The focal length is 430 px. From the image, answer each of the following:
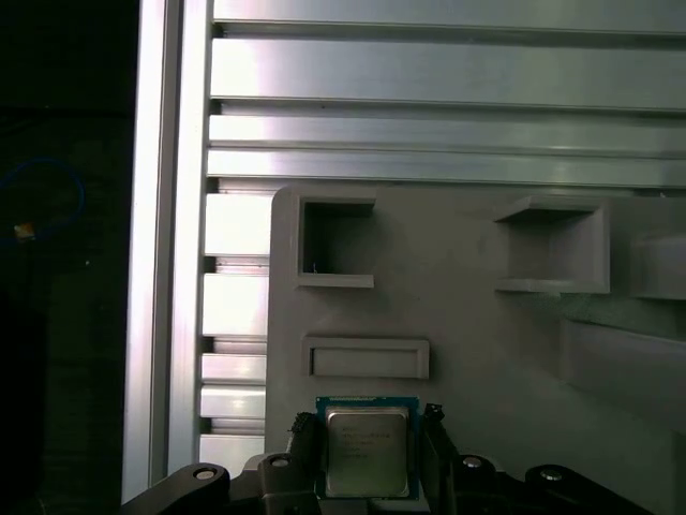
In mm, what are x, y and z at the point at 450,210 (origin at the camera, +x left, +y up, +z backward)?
(-53, 26, -207)

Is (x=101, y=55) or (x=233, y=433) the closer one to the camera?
(x=233, y=433)

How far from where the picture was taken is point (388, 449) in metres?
0.14

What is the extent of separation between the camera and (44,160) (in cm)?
108.2

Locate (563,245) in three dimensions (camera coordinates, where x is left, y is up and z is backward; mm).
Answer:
(-100, 8, -191)

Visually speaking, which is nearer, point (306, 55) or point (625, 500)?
point (625, 500)

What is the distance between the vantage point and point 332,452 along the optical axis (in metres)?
0.14

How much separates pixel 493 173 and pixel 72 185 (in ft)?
3.83

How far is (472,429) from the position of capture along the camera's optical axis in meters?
0.20

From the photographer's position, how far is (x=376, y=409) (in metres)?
0.14

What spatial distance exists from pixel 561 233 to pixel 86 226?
1162 millimetres

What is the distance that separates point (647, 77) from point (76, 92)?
49.47 inches

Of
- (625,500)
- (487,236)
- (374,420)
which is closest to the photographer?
(625,500)

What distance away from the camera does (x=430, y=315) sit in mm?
205

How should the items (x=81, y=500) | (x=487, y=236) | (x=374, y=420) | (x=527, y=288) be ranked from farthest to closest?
1. (x=81, y=500)
2. (x=487, y=236)
3. (x=527, y=288)
4. (x=374, y=420)

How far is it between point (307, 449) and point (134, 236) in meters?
0.14

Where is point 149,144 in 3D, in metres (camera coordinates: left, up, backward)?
(0.097, 0.060, -0.213)

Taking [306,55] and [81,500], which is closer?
[306,55]

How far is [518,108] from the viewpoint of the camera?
215 millimetres

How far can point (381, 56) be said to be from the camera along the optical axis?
0.21 meters

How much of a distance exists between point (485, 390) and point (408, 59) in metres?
0.17

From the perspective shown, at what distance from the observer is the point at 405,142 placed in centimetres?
21.5

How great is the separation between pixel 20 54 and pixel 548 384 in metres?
1.42
